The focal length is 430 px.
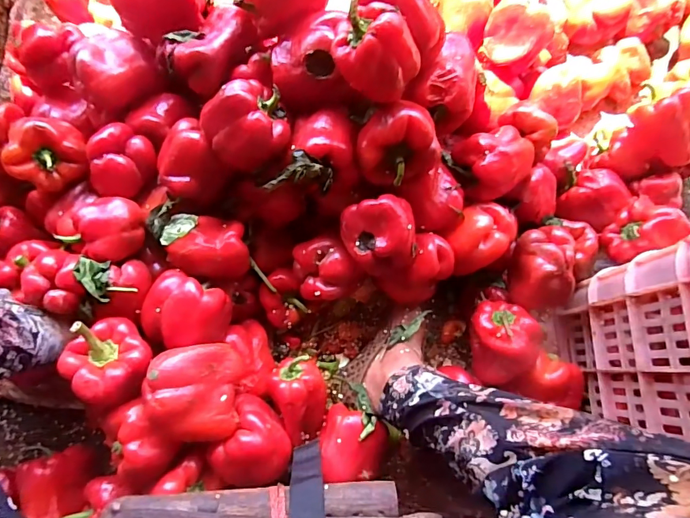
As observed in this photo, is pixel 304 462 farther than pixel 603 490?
Yes

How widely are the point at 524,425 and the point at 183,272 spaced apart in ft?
1.36

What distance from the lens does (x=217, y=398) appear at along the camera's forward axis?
48.5cm

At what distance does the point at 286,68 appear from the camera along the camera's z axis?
49.1 cm

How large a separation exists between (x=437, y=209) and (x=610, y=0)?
1.628 feet

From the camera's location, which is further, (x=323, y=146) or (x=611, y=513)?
(x=323, y=146)

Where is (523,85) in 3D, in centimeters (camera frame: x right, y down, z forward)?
(26.7, -26.0, 66.4)

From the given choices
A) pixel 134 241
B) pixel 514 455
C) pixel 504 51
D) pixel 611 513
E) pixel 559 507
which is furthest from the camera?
pixel 504 51

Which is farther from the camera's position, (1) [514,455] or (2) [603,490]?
(1) [514,455]

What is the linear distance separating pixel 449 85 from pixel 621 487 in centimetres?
41.9

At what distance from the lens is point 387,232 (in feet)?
1.61

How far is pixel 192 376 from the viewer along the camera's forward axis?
47.3 centimetres

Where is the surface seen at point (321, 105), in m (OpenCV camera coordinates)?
(-0.029, -0.184, 0.517)

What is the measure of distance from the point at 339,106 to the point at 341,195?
10.4 cm

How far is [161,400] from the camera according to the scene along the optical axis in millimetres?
451

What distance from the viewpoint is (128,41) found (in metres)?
0.55

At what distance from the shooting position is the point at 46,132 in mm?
523

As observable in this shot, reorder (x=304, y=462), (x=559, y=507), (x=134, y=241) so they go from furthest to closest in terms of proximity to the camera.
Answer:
(x=134, y=241)
(x=304, y=462)
(x=559, y=507)

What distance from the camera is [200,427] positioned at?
47.4 cm

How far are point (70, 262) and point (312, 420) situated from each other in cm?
35.8

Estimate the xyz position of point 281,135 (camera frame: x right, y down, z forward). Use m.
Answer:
(-0.074, -0.143, 0.497)

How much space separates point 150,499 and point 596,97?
797 mm

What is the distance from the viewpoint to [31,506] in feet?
1.66
